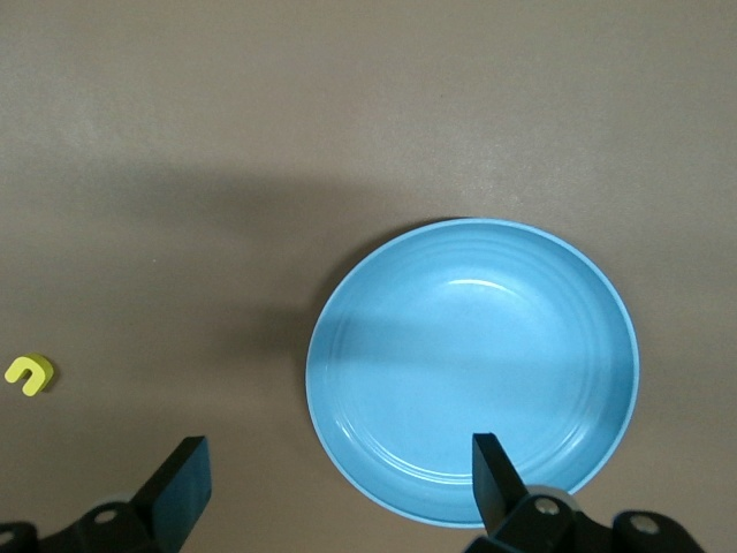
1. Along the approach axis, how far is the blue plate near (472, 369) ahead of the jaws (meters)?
Approx. 0.119 m.
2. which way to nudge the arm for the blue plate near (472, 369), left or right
That's right.
